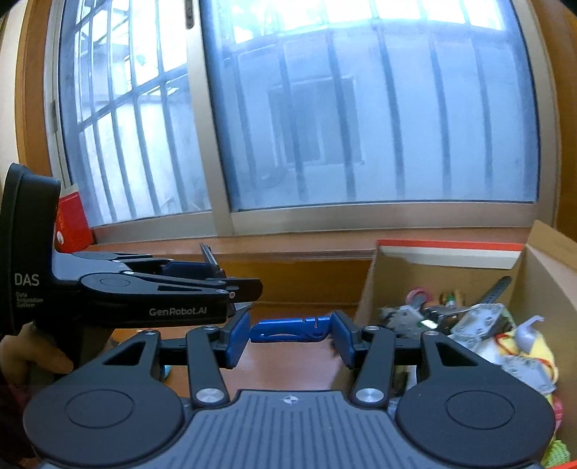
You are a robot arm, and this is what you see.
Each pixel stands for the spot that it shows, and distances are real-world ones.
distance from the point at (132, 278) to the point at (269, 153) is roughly 19 inches
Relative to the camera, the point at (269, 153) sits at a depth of 23 inches.
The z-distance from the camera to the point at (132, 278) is 5 inches.
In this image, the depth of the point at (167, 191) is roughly 30 inches.
